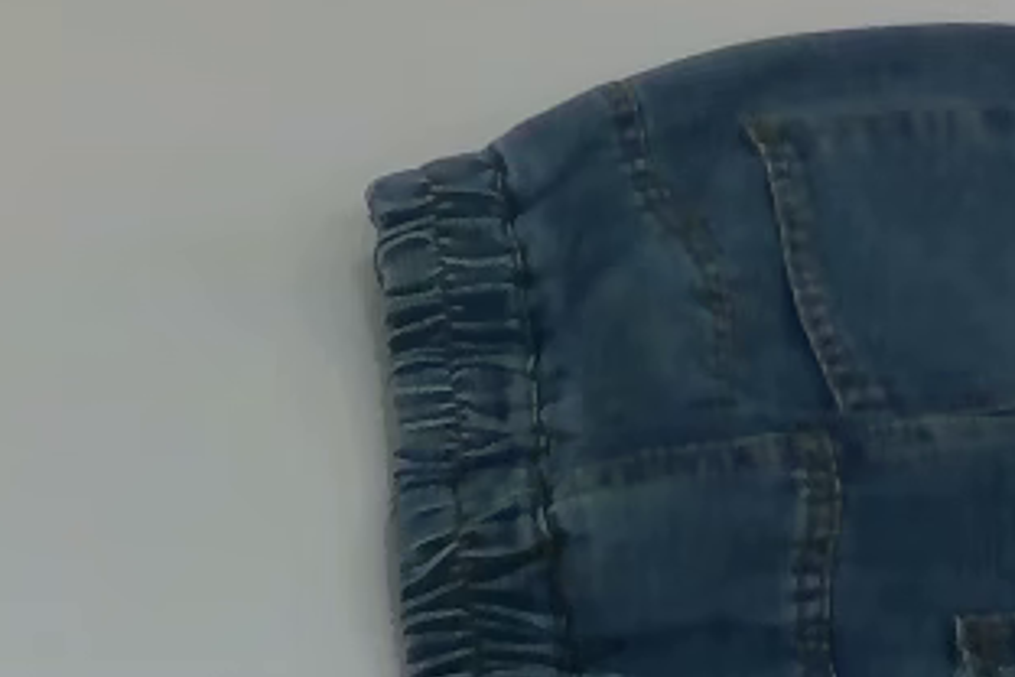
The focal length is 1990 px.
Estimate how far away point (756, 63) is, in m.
0.622
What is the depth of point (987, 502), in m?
0.507
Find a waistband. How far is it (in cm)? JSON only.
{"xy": [483, 551], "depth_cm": 50.7}
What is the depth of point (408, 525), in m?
0.522
